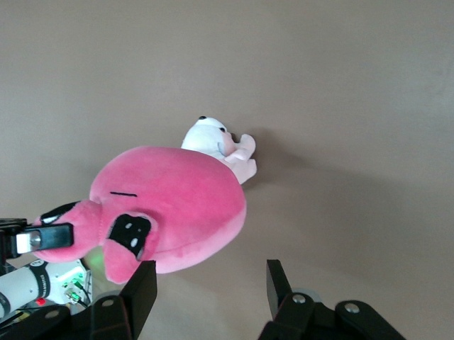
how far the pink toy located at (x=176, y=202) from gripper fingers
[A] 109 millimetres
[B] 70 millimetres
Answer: [A] 109 millimetres
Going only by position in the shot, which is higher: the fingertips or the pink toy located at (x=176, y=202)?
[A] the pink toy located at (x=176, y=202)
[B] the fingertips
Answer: [A] the pink toy located at (x=176, y=202)
